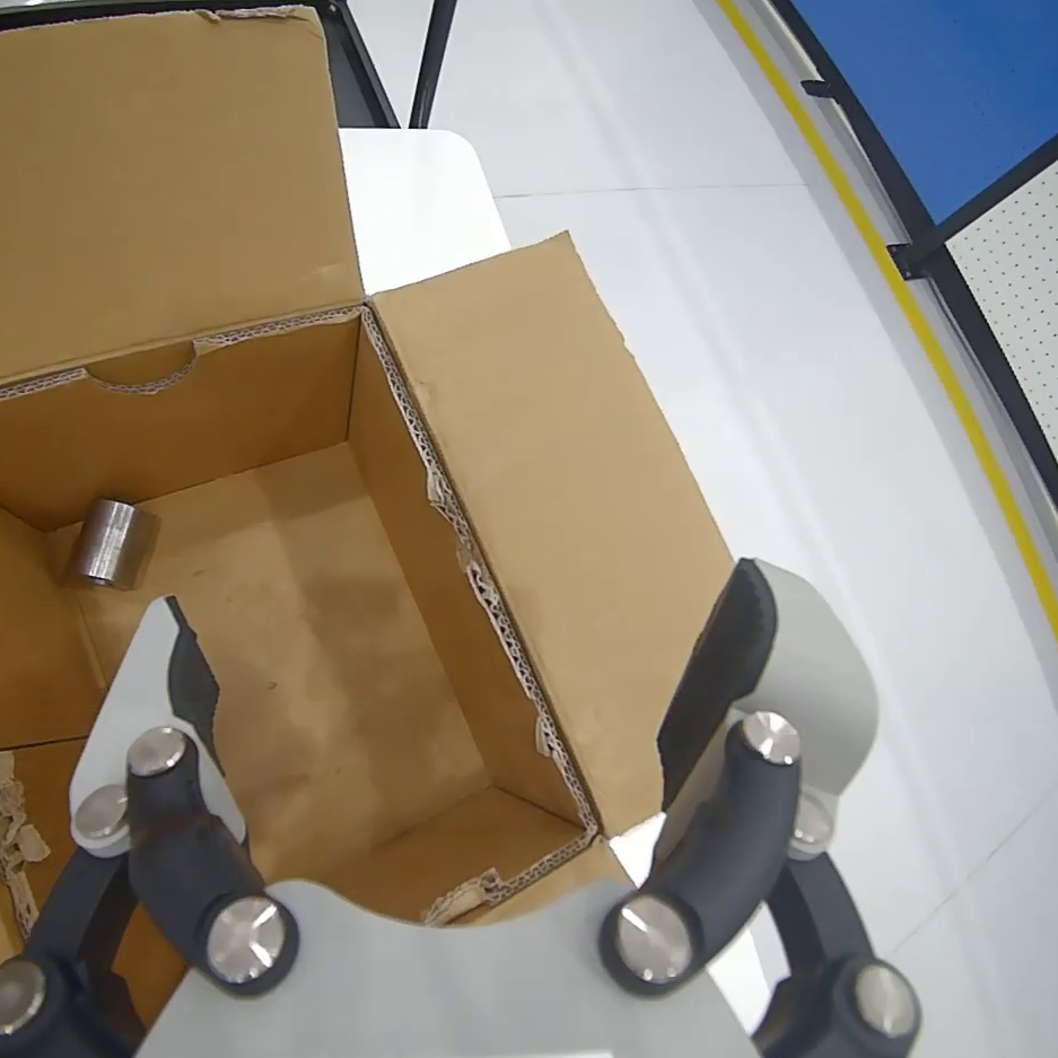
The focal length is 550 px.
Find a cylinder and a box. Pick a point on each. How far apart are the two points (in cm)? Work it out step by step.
Cylinder: pixel (110, 543), depth ≈ 34.2 cm
Box: pixel (62, 195), depth ≈ 20.7 cm
Gap in the image plane ≈ 15.6 cm
Depth gap = 34.2 - 20.7 = 13.5 cm
Total distance = √(gap in the image plane² + depth gap²) = √(15.6² + 13.5²) = 20.6 cm
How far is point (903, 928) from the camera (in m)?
1.18
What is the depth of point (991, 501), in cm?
163.8
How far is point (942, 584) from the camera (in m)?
1.49
